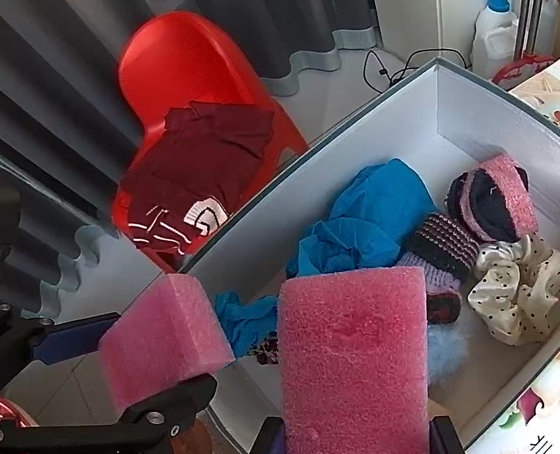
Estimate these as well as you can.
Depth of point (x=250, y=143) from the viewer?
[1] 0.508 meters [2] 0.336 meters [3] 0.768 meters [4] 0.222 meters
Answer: 3
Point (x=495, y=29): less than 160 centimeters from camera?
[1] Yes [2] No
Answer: 1
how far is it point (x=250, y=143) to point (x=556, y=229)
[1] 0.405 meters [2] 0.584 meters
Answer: 2
